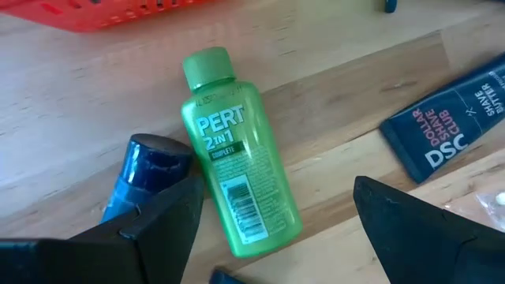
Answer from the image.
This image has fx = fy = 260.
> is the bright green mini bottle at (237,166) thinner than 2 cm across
no
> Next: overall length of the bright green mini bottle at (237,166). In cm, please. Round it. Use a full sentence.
Measured along its longest side, the bright green mini bottle at (237,166) is about 9 cm.
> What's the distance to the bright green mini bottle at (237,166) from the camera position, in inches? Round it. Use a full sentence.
Seen from the camera, the bright green mini bottle at (237,166) lies at a depth of 4 in.
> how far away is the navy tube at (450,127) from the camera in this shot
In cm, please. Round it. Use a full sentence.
The estimated depth of the navy tube at (450,127) from the camera is 15 cm.
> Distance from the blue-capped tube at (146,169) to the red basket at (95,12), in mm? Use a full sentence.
The segment joining the red basket at (95,12) and the blue-capped tube at (146,169) has a length of 67 mm.
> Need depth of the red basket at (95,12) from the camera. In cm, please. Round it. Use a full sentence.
The depth of the red basket at (95,12) is 10 cm.
